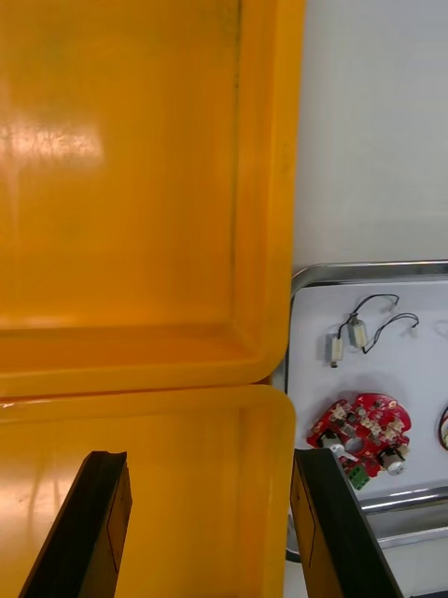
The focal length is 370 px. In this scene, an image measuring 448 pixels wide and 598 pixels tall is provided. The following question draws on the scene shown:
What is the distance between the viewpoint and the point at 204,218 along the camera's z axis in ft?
0.88

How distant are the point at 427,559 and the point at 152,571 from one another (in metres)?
0.29

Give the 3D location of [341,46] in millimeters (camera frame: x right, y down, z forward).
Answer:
(92, -177, 263)

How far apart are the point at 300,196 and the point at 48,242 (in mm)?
186

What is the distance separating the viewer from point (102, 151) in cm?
24.7

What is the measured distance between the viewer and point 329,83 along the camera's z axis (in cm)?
26.7

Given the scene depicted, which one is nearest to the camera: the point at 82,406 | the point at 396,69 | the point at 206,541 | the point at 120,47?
the point at 82,406

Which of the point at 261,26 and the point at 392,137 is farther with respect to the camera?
the point at 392,137

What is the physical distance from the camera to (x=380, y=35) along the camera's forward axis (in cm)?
26.7

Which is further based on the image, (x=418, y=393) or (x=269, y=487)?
(x=418, y=393)

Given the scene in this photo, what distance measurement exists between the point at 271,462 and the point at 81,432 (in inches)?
5.75

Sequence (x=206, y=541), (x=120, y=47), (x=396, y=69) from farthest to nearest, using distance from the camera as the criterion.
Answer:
1. (x=206, y=541)
2. (x=396, y=69)
3. (x=120, y=47)

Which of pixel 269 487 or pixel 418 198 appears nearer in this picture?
pixel 269 487

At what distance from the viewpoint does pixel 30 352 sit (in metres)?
0.23

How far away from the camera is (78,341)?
252 mm

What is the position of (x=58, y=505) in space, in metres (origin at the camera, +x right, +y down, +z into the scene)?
(-0.126, 0.173, 0.291)

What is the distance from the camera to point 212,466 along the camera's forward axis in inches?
12.16

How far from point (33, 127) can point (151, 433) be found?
23.7 cm

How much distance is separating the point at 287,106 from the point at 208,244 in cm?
10.8

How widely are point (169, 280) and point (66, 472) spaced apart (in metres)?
0.17

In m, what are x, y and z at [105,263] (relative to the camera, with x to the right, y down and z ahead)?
(-0.078, -0.019, 0.262)

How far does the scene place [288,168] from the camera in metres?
0.21

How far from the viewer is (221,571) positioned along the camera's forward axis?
0.33 meters
